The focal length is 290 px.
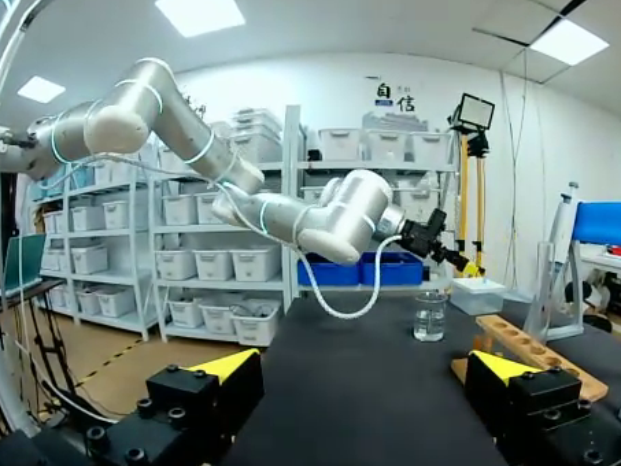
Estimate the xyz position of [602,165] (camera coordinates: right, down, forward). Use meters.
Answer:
(3.397, -0.936, 2.044)

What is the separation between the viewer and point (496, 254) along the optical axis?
2276 millimetres

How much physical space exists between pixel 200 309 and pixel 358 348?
1.929m

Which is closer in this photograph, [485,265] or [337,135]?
[337,135]

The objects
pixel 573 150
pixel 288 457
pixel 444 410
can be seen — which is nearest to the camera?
pixel 288 457

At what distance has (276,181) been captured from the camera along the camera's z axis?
7.804ft

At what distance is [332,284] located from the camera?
1923 millimetres

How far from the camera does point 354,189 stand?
21.29 inches

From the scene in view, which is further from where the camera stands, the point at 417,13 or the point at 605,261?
the point at 417,13

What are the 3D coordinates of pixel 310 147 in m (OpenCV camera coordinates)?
(-0.017, -0.747, 2.461)

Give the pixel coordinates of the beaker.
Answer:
[431,315]

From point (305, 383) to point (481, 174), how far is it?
2153 millimetres

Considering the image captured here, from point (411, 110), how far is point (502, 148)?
96.1cm

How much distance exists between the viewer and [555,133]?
214.0 cm

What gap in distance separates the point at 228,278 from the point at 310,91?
70.02 inches

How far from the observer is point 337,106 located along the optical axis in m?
2.433

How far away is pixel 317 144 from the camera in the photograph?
8.081 feet

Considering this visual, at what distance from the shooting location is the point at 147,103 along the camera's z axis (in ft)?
1.379
